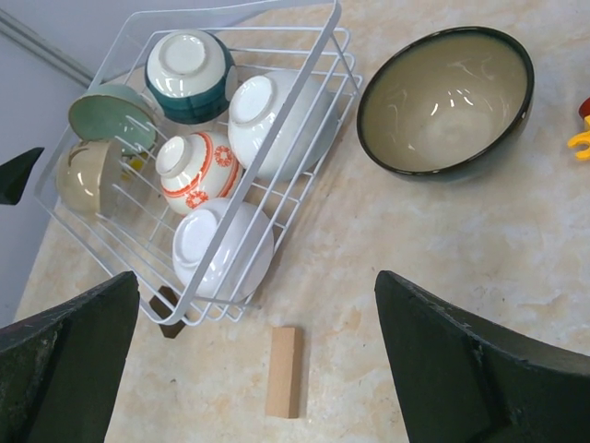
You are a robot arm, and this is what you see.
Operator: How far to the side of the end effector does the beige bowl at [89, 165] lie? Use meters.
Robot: Left: 0.215 m
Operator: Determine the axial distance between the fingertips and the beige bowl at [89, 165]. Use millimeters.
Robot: 292 mm
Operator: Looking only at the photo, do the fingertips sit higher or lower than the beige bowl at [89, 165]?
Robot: Lower
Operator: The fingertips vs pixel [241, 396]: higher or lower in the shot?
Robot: Higher
